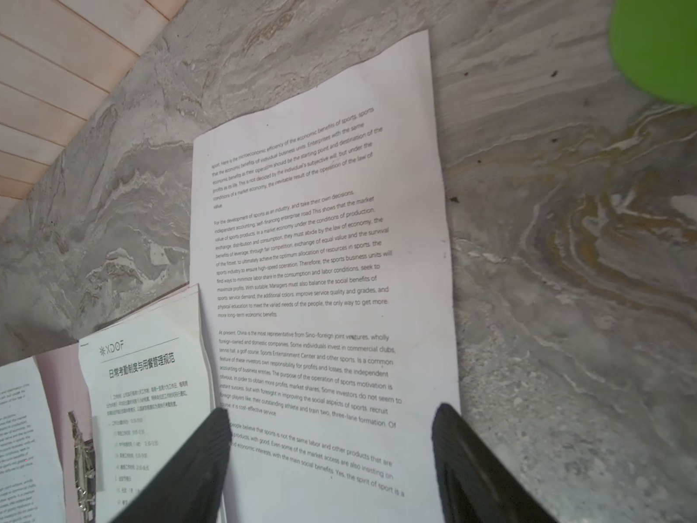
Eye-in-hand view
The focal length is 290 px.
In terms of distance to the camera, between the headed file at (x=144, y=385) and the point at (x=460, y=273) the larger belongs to the headed file at (x=144, y=385).
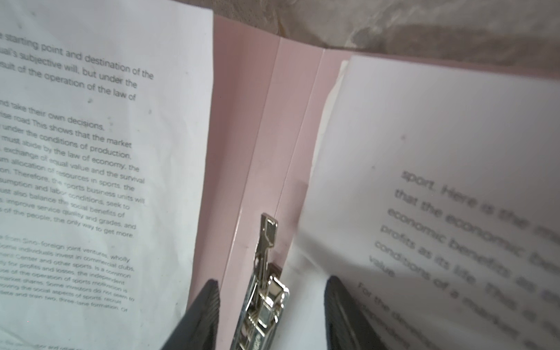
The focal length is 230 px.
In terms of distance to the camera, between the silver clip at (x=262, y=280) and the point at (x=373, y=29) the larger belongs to the silver clip at (x=262, y=280).
